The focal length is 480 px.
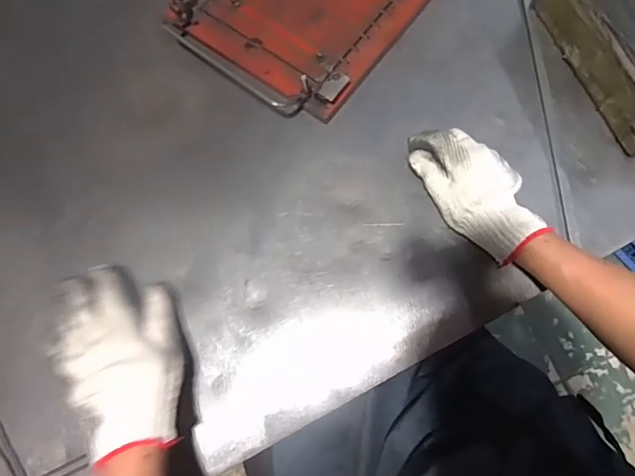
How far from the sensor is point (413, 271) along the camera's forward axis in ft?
1.600

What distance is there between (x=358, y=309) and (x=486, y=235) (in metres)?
0.146

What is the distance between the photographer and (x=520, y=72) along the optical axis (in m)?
0.524

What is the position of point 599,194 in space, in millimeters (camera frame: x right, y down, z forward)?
(295, -45, 475)

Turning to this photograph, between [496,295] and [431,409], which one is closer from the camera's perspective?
[496,295]

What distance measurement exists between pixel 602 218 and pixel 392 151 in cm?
23.0

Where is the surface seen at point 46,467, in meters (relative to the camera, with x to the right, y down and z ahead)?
(-0.249, 0.214, 0.483)

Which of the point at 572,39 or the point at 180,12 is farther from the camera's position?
the point at 180,12

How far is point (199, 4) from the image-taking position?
23.26 inches

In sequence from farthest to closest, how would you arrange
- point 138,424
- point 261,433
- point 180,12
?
1. point 180,12
2. point 261,433
3. point 138,424

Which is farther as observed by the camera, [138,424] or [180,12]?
[180,12]

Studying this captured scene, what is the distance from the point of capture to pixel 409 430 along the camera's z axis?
554 millimetres

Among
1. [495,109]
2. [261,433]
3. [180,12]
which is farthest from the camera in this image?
[180,12]

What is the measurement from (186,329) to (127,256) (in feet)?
0.328

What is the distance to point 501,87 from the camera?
52.2 cm

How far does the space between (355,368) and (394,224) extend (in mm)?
151

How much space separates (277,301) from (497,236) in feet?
0.738

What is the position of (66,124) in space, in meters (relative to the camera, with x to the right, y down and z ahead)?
(-0.282, -0.129, 0.589)

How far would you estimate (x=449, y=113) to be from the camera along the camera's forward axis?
51.7cm

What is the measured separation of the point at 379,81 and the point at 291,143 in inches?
4.76

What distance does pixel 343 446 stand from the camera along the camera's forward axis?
569 mm

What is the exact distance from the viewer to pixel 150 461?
39.0 cm

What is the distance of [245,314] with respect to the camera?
0.496 metres
